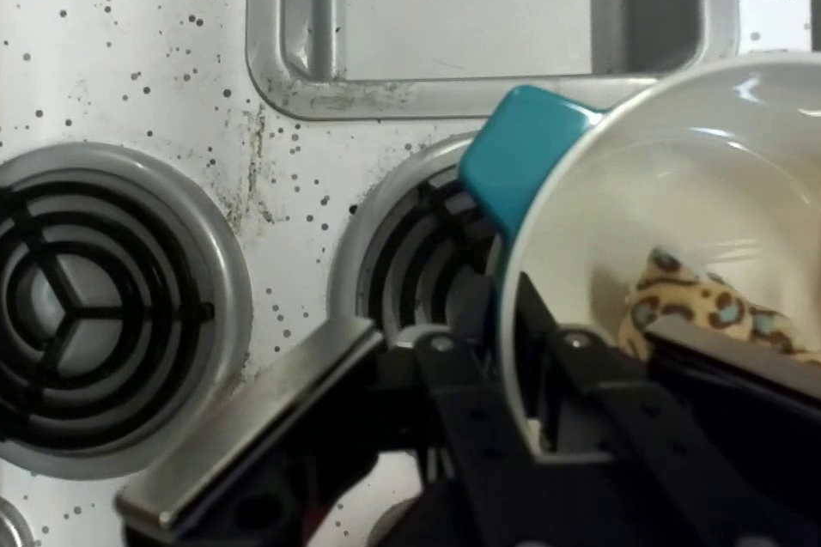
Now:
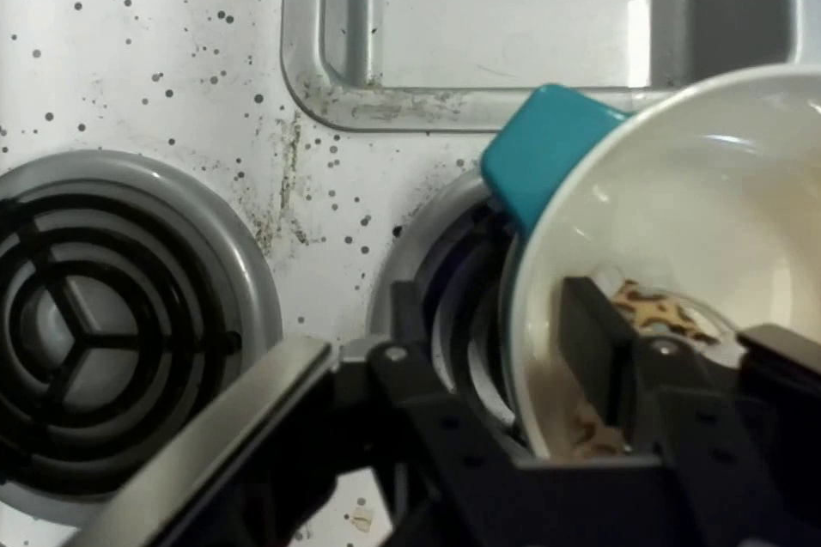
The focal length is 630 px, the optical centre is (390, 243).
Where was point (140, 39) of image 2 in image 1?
[119, 42]
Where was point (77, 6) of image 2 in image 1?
[62, 13]
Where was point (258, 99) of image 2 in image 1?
[226, 93]
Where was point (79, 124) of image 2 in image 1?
[66, 119]
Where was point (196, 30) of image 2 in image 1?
[169, 33]
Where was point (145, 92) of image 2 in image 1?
[125, 89]
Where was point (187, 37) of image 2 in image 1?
[162, 39]
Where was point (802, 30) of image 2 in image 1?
[709, 19]
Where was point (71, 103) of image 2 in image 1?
[58, 101]
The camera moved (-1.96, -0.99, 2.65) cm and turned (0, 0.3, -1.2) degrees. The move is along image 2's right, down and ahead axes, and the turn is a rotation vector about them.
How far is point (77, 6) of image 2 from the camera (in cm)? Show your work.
In image 1: (62, 13)
Lens distortion: small
With the camera's turn undone = (62, 13) rotated by (0, -0.3, 1.2) degrees = (63, 6)
Disparity in x = 63 - 77 = -14 px
Pixels from centre = 63 - 390 = -327 px
Depth = (focal length * move right - pixels from centre * move ahead) / disparity = (630 * (-1.96) - (-327) * 2.65) / (-14) = (-1234.8 - (-866.55)) / (-14) = -368.25 / (-14) = 26.3 cm
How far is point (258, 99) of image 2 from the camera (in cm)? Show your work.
In image 1: (226, 93)
Lens distortion: small
With the camera's turn undone = (226, 93) rotated by (0, -0.3, 1.2) degrees = (226, 89)
Disparity in x = 226 - 258 = -32 px
Pixels from centre = 226 - 390 = -164 px
Depth = (focal length * move right - pixels from centre * move ahead) / disparity = (630 * (-1.96) - (-164) * 2.65) / (-32) = (-1234.8 - (-434.6)) / (-32) = -800.2 / (-32) = 25.0 cm
